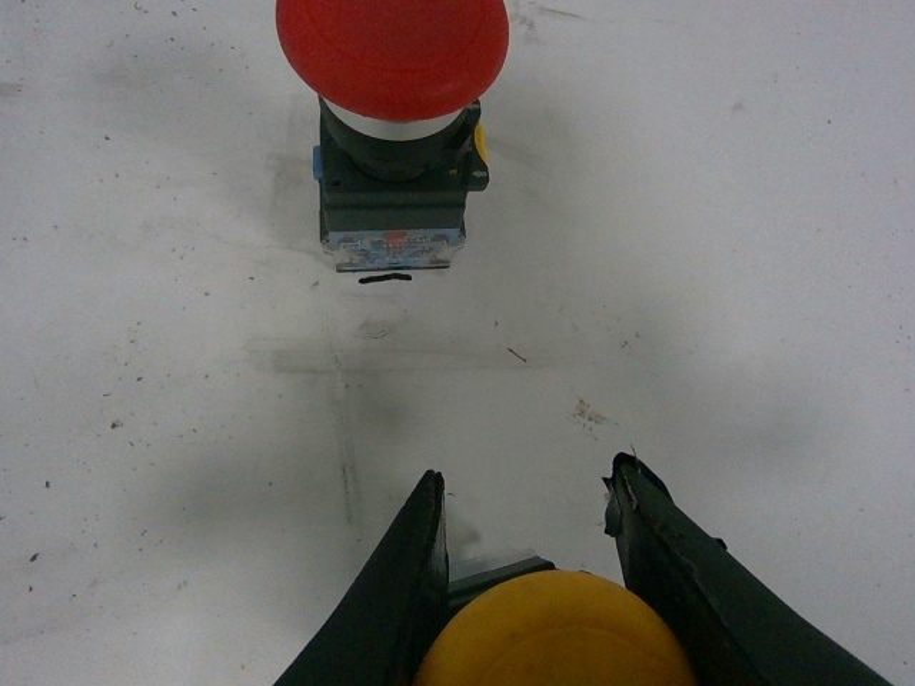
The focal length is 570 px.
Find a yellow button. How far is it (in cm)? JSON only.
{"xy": [552, 636], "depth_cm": 6.8}
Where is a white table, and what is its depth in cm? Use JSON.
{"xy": [715, 216], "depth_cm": 18.6}
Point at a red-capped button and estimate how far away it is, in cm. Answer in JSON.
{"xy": [392, 59], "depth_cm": 9.1}
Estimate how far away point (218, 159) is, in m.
0.17
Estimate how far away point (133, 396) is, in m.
0.15
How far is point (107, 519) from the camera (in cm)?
13.9
